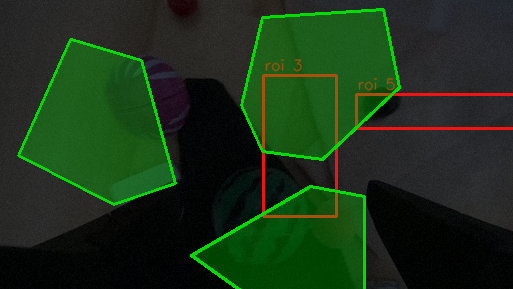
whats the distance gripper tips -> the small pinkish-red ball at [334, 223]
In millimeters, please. Close to 94 mm.
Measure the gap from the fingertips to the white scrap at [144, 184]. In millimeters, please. Close to 128 mm.
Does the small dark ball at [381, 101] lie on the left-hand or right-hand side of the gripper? The answer is right.
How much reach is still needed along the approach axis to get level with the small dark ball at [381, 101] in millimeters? 98 mm in the pointing direction.
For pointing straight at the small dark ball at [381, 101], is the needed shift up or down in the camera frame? Up.
